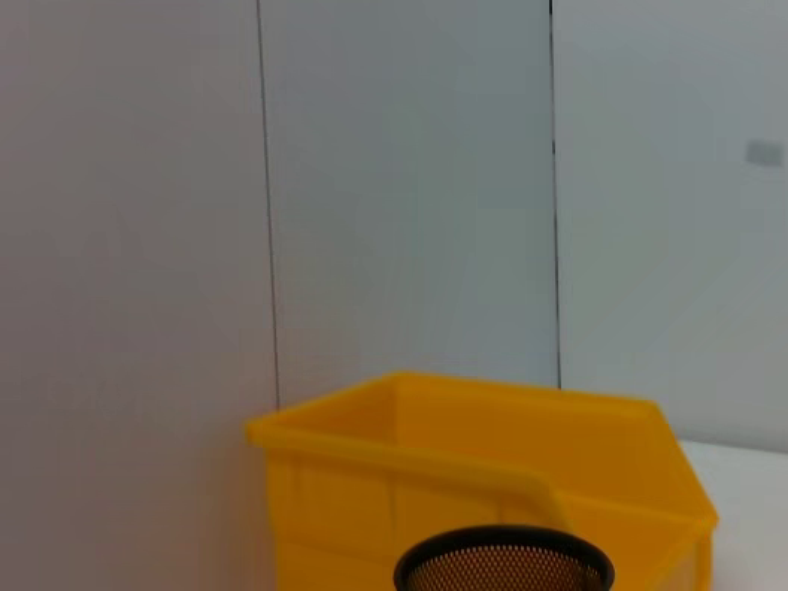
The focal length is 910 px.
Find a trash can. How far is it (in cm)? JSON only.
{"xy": [505, 566], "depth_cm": 38.1}
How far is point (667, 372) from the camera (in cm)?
85.3
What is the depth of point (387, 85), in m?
0.64
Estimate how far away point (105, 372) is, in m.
0.44
